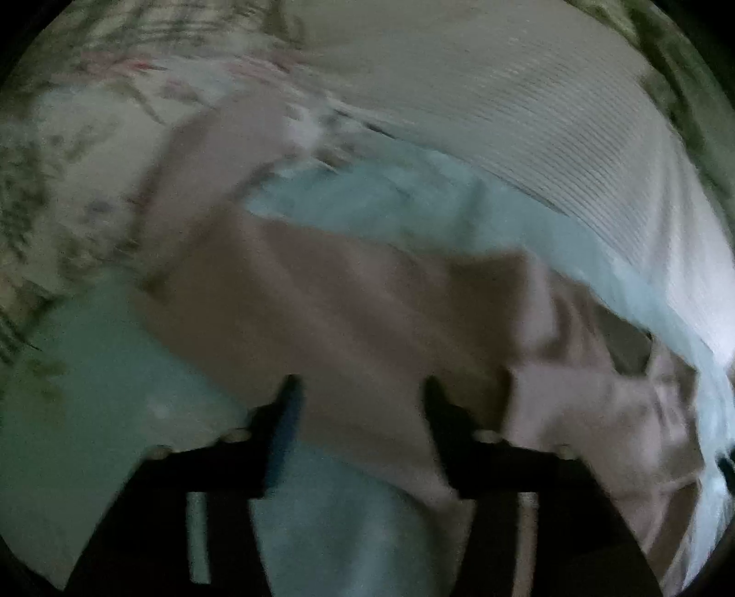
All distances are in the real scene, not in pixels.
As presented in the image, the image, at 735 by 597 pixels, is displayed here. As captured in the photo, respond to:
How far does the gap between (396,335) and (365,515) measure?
0.385 ft

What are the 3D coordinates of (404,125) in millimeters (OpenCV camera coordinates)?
(70, -306, 397)

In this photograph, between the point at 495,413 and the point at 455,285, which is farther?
the point at 455,285

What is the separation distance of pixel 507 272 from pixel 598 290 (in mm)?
227

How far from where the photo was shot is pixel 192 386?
15.2 centimetres

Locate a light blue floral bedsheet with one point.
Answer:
(110, 368)

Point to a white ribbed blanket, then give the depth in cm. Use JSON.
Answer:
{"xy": [574, 138], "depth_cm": 27.6}

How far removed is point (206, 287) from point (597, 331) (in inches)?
14.29

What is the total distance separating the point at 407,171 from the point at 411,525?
380mm

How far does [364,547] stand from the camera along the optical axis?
0.115 meters

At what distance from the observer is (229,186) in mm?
252

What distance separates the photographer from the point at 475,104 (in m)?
0.324

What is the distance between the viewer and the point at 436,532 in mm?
123

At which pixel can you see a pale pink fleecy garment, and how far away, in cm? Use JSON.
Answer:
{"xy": [349, 312], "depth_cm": 19.8}

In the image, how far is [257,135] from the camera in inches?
10.23

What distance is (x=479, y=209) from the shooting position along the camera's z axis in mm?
319

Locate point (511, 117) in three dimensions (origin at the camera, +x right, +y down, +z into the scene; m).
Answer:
(0.221, -0.286, 0.310)

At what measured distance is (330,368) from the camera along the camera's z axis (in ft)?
0.565

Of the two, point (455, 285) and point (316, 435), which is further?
point (455, 285)

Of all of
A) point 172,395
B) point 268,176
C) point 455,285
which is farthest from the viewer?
point 268,176
